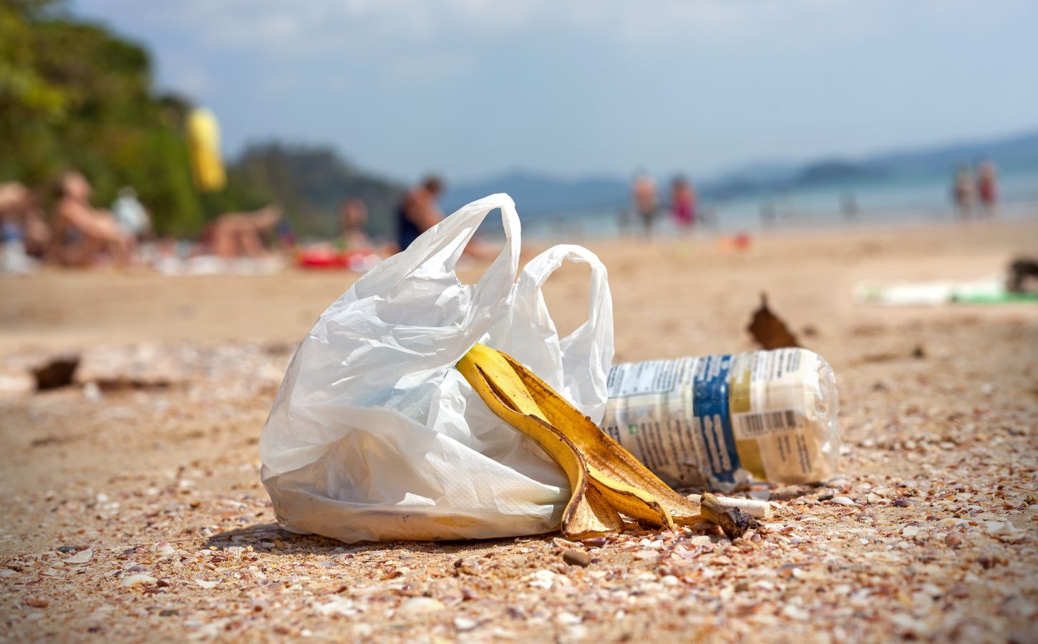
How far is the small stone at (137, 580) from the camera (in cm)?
223.4
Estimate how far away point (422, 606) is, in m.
1.977
